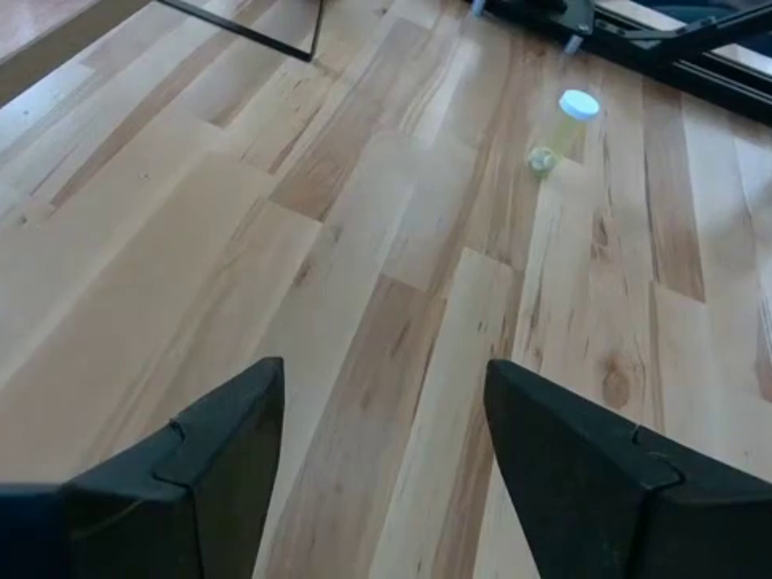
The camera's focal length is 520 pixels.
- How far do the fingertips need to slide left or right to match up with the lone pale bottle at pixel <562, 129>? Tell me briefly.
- Around 14.1 cm to the right.
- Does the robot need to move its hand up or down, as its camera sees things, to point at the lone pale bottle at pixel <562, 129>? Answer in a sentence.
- Head up to aim at the lone pale bottle at pixel <562, 129>.
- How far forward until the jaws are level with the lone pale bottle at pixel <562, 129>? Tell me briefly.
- Looks like 29.1 cm.
